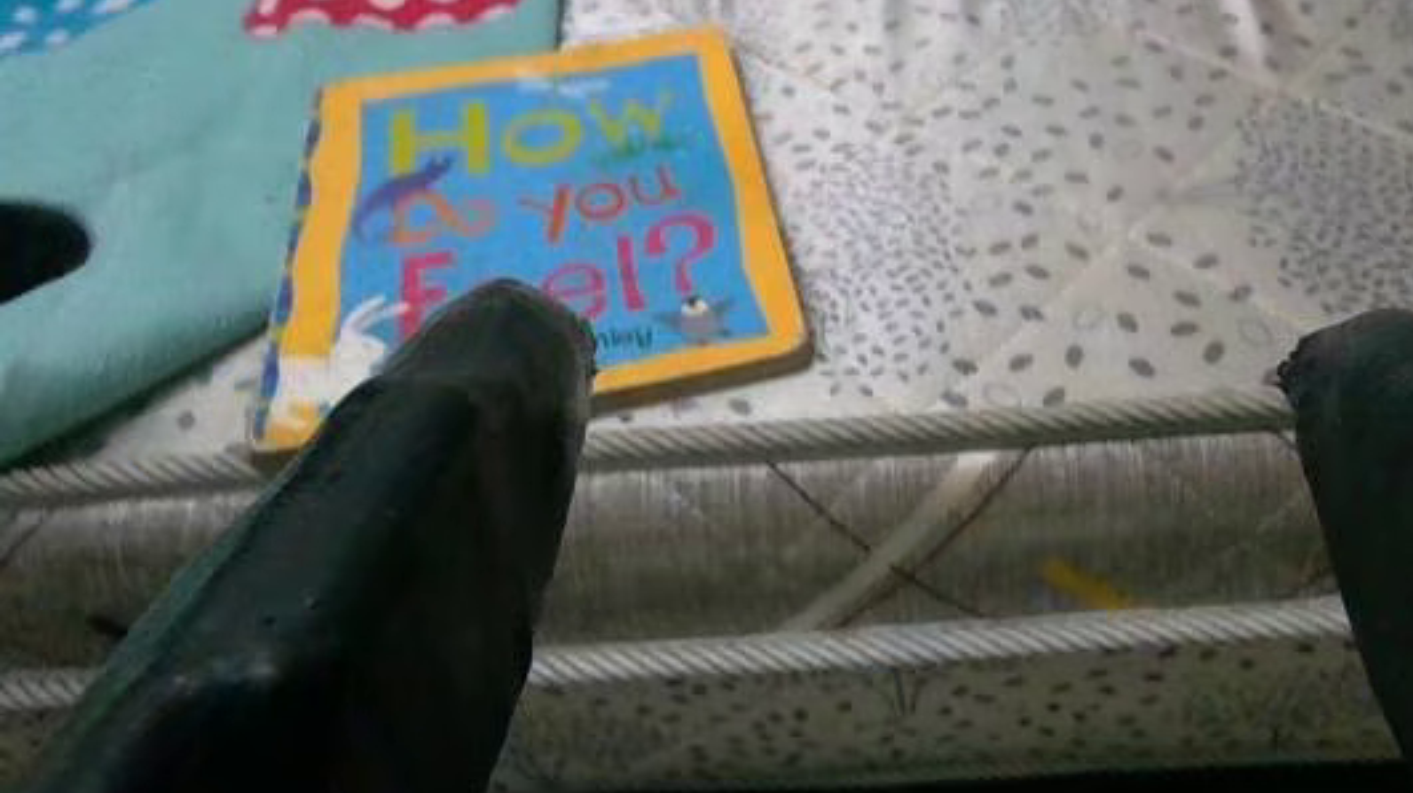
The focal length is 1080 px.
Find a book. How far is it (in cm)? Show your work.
Pixel: (520, 232)
Edge pixels: (286, 271), (769, 193)
Size in the image = sqrt((769 - 286)^2 + (271 - 193)^2) = 489 px
True size ≈ 17.2 cm
Depth = focal length * true size / size in the image = 1080 * 17.2 / 489 = 38.0 cm
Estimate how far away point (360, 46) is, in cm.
47.9
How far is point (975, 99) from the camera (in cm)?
42.9
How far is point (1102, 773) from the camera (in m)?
0.44
